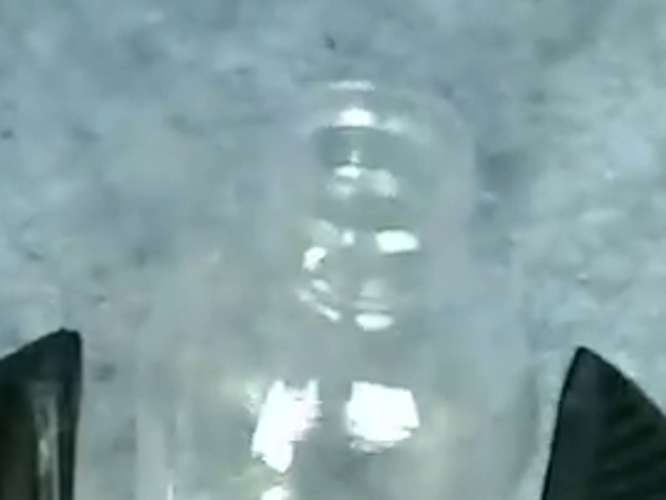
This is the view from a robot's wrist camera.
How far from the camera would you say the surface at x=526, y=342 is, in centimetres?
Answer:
13.7 cm
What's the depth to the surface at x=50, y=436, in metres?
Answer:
0.112 m
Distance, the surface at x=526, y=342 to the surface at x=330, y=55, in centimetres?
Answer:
4.3 cm
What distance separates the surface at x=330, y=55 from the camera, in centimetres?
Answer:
11.8 cm
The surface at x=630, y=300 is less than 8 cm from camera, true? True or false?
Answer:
false
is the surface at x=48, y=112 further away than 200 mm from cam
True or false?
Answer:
false
